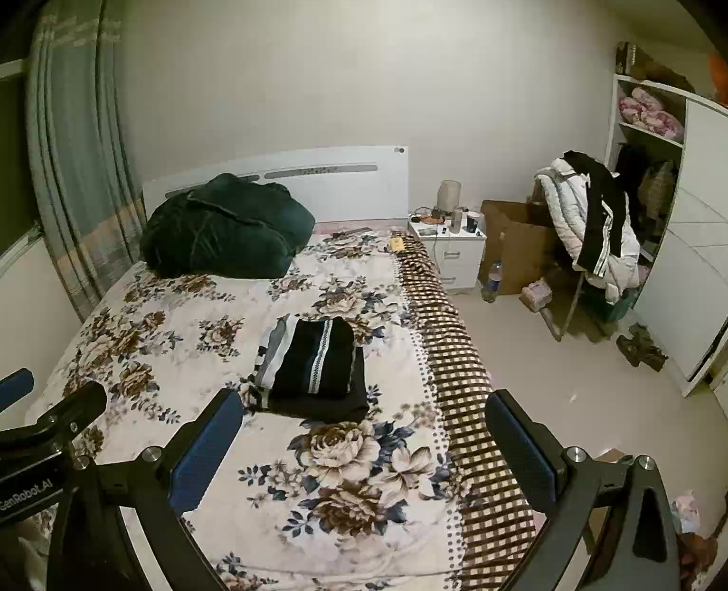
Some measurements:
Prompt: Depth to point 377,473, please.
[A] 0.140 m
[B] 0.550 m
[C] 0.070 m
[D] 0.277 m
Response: [B]

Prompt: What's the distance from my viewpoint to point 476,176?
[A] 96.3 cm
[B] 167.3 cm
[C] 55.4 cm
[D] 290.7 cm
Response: [B]

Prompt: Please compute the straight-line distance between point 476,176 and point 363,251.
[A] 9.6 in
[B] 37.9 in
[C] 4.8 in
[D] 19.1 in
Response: [B]

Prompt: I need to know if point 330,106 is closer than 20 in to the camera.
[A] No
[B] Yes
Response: [A]

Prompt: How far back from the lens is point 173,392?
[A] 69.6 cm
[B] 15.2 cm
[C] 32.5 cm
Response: [A]

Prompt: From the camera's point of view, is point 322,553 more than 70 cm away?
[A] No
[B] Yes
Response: [A]

